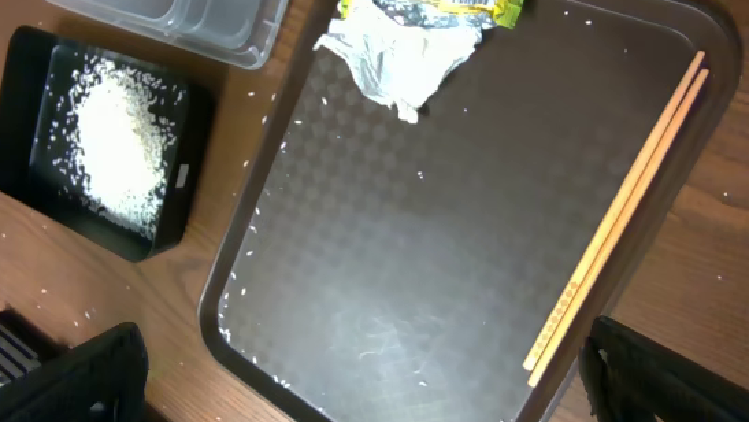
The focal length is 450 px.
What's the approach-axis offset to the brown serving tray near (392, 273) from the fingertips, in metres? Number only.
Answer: 0.233
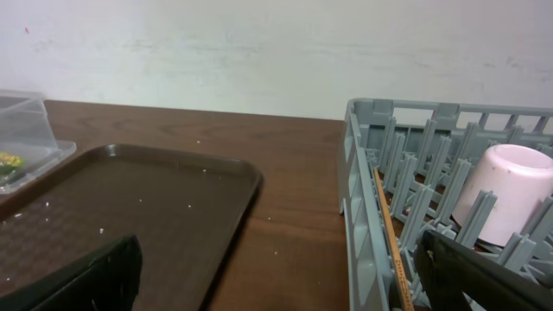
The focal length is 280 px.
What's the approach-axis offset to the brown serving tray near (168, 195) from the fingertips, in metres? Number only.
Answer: 0.251
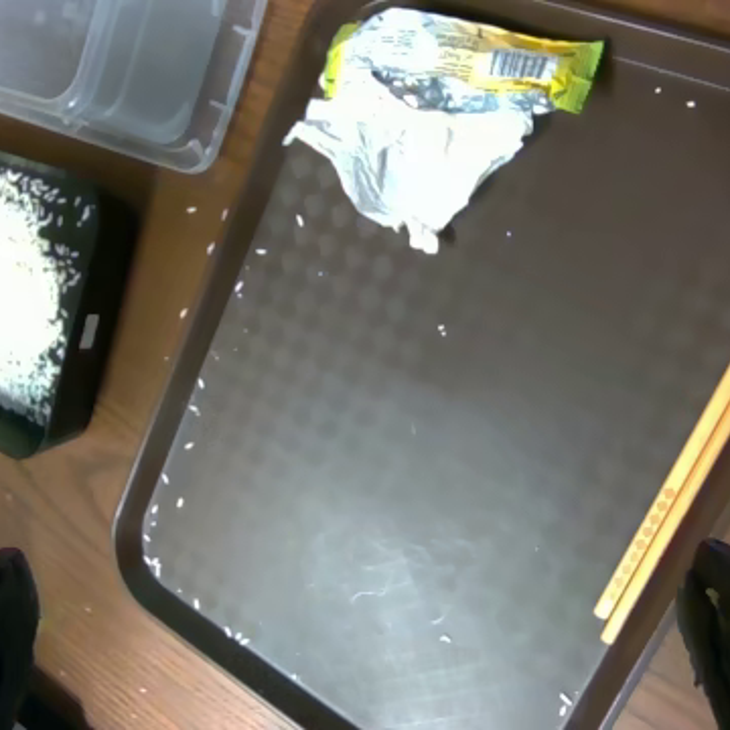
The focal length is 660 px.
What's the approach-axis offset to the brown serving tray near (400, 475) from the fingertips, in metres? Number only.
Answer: 0.233
